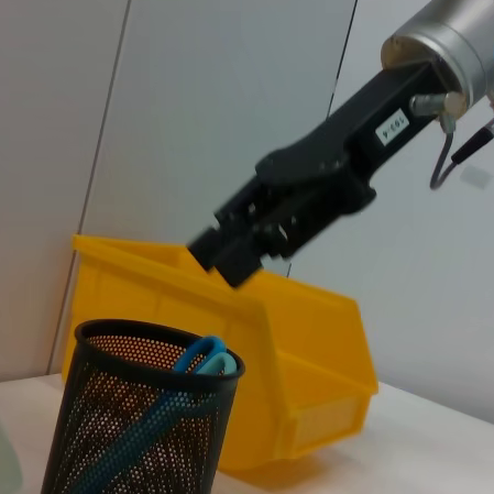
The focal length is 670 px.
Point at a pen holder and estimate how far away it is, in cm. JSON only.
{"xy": [140, 427], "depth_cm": 28.6}
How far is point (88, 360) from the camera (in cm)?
29.1
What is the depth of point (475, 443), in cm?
63.6
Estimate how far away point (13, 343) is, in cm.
52.5
